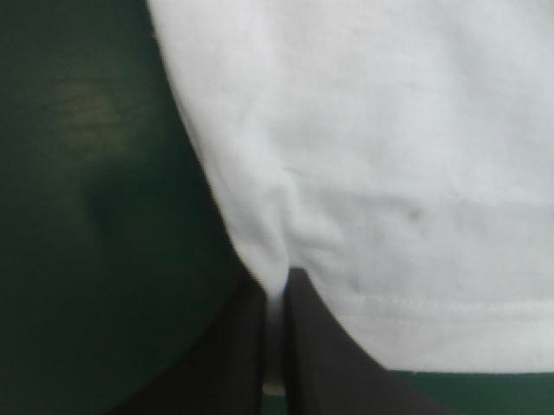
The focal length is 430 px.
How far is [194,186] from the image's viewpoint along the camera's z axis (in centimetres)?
10.7

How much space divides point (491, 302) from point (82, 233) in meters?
0.113

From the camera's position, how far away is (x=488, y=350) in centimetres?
12.4

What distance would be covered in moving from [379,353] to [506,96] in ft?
0.253

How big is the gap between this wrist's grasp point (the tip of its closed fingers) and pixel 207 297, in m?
0.020

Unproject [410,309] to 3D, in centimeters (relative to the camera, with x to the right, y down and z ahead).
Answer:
(3.8, 3.5, 12.0)

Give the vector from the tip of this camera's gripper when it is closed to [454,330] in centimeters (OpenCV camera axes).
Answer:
(4.9, 0.9, 0.2)

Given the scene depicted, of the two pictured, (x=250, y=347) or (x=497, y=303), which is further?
(x=497, y=303)

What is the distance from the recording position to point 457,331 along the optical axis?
0.401 feet

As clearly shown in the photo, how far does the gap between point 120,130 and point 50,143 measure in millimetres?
17

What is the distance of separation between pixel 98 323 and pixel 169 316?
0.020m

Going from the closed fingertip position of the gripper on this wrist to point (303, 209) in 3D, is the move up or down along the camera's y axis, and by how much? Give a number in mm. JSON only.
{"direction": "up", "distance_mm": 25}

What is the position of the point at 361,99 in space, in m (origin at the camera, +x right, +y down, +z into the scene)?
(0.022, -0.022, 0.109)

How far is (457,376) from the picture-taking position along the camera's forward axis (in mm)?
131

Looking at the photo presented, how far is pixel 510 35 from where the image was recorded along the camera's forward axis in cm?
10.6

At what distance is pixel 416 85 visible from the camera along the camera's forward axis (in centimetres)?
10.9

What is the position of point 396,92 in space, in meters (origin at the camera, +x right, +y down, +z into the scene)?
(0.031, -0.024, 0.109)

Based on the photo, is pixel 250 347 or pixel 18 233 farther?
pixel 18 233

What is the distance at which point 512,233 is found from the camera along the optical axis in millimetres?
118

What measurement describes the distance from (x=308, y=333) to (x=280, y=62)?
2.49 inches

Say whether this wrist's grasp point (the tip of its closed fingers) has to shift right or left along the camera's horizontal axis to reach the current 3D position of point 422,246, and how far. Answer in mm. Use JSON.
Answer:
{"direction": "right", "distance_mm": 39}

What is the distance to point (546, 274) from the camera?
12.0 cm

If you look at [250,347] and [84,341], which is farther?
[84,341]

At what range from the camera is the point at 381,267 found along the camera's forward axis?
0.117 m

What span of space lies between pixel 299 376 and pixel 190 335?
6.4 cm
